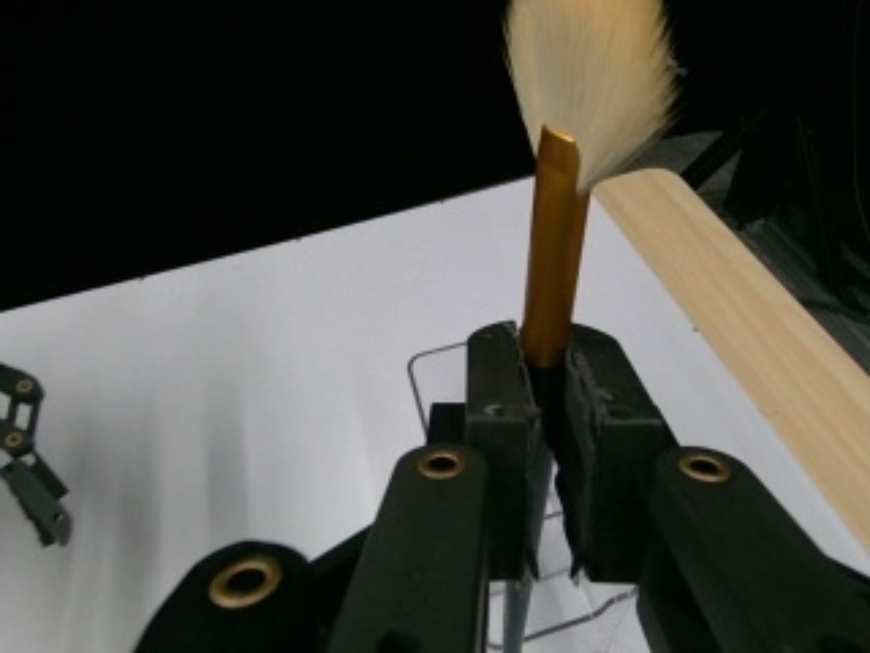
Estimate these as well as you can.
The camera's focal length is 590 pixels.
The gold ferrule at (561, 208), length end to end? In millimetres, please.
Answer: About 37 millimetres, I think.
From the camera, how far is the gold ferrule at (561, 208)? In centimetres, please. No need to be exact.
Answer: It's roughly 9 centimetres from the lens.
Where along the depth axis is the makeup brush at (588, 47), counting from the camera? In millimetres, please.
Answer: It's roughly 81 millimetres from the lens.
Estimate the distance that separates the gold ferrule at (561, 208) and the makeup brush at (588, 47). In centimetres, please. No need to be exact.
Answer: Somewhere around 2 centimetres.
